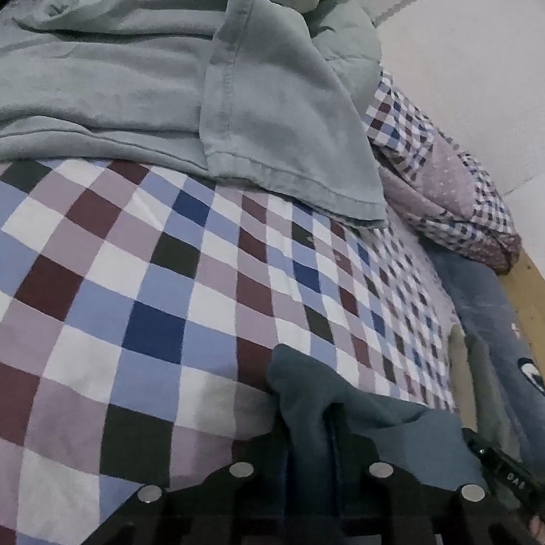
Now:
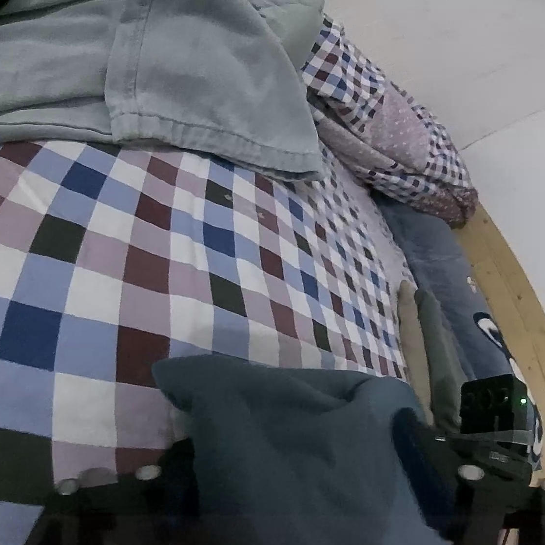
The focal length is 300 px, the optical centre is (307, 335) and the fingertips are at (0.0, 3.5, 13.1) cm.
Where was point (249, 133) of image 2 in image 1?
[326, 181]
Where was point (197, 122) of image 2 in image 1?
[284, 167]
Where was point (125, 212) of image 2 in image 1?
[229, 242]
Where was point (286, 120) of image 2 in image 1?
[358, 172]
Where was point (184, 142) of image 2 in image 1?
[272, 185]
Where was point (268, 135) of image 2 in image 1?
[342, 185]
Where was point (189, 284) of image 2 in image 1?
[289, 311]
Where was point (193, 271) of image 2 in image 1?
[290, 301]
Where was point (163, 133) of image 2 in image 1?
[254, 175]
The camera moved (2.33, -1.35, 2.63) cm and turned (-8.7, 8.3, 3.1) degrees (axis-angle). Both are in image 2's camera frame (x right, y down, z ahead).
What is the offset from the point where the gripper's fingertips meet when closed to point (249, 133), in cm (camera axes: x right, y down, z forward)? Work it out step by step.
Same point in image 1: (326, 181)
Lens distortion: too large to triangulate
Depth by eye ~ 21.7 cm
Right of the camera ~ -5.1 cm
Down from the camera ~ -17.8 cm
Offset = (right, down, depth) - fingertips = (-5.1, -17.8, 21.7) - (0.0, 3.5, 13.1) = (-5.1, -21.3, 8.6) cm
Between the fingers? no
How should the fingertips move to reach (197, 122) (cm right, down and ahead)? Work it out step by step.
Same point in image 1: (284, 167)
Lens distortion: too large to triangulate
Depth by eye ~ 18.0 cm
Right of the camera ~ -8.6 cm
Down from the camera ~ -16.8 cm
Offset = (right, down, depth) - fingertips = (-8.6, -16.8, 18.0) - (0.0, 3.5, 13.1) = (-8.6, -20.3, 4.9) cm
Between the fingers? no
